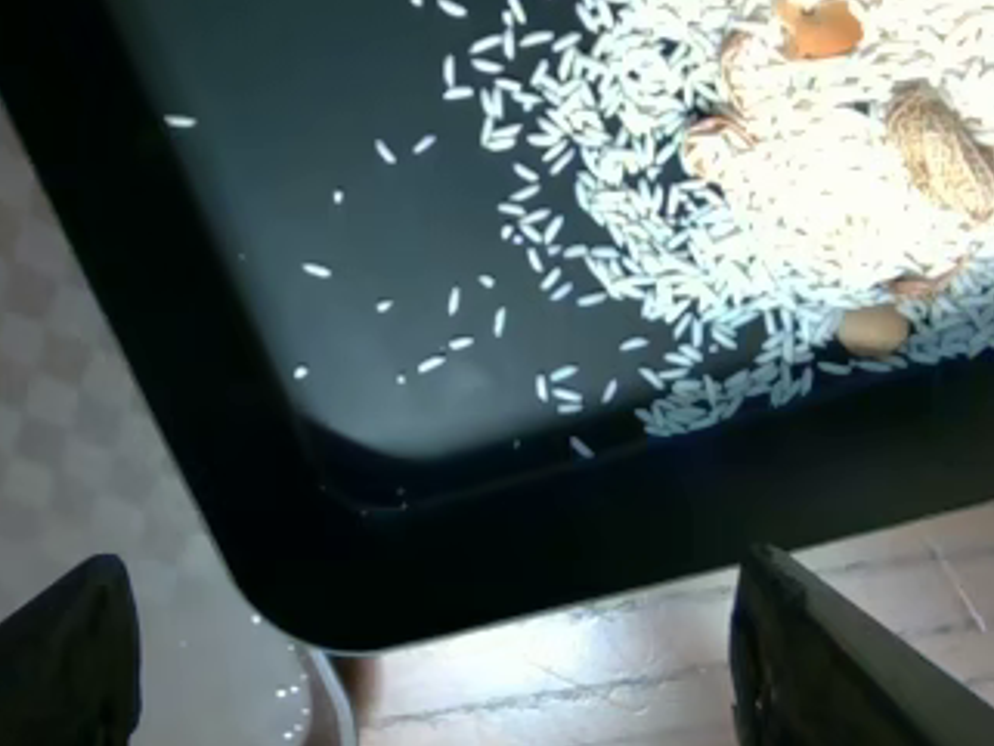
Query: How far is it from the fingertips to the black tray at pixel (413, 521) (inches)?
Result: 5.8 inches
